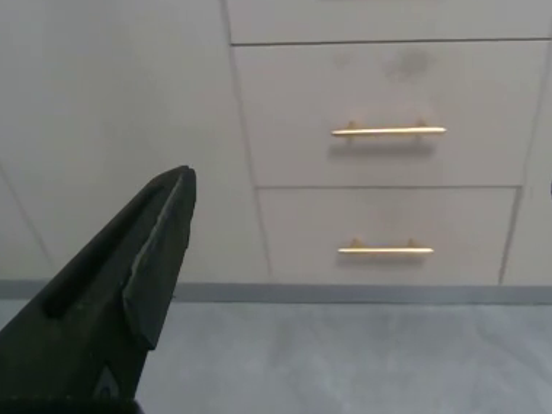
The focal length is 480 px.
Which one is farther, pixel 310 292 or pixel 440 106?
pixel 310 292

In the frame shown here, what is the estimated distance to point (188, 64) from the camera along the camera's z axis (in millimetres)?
638

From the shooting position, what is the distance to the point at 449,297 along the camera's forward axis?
33.53 inches

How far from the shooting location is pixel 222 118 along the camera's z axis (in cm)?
68.2

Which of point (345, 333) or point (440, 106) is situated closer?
point (440, 106)

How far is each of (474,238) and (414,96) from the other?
289 millimetres

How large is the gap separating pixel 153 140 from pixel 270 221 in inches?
8.78

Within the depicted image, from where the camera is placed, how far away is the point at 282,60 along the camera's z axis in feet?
1.999

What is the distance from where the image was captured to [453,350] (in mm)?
773

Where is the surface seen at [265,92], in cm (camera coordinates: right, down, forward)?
(-1.4, -15.6, 64.3)

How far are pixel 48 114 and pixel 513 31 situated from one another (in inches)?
25.47

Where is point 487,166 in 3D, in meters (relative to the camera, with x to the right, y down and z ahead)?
(0.311, -0.060, 0.663)

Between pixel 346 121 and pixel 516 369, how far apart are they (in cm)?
48.2

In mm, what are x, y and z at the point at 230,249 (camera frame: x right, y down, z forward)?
(-78, 73, 852)

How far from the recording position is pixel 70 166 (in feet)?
2.585

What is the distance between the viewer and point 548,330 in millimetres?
760

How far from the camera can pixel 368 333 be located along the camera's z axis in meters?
0.832

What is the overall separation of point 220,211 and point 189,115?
6.99 inches

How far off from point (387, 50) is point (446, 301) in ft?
1.629

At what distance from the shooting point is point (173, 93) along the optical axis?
0.669 meters
